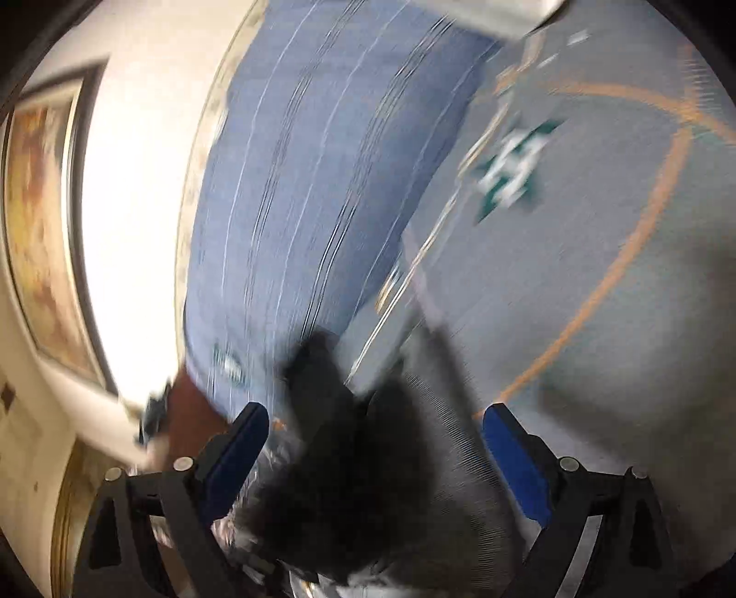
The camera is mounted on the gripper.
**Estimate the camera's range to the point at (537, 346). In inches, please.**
around 5.4 inches

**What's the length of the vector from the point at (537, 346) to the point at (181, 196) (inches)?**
around 34.6 inches

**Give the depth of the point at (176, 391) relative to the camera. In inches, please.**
around 32.2 inches

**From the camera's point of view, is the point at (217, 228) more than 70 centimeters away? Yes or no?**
no

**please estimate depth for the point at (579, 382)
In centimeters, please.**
around 10.8 centimeters

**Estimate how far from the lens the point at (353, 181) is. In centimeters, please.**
around 39.9 centimeters

